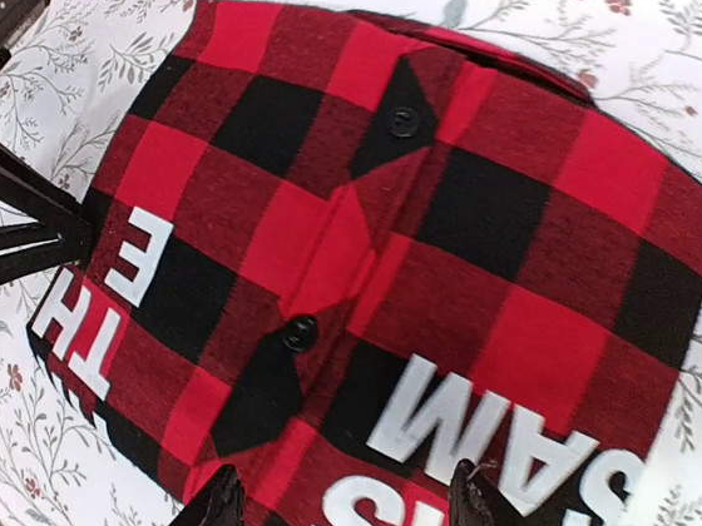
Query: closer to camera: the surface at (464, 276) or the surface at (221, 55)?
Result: surface at (464, 276)
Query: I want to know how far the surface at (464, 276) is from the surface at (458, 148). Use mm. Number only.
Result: 47
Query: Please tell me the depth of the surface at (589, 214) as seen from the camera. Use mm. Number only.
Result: 137
